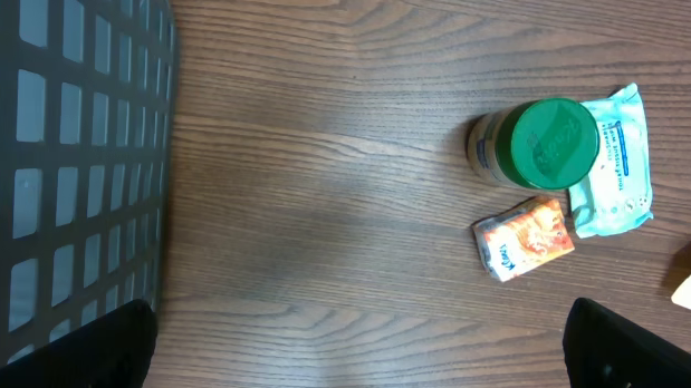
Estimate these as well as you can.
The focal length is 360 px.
| distance camera to the point at <502, 176> | 27.0 centimeters |
| distance camera to the point at <19, 163> | 13.7 centimeters |
| distance camera to the point at <649, 194> | 31.6 centimeters |
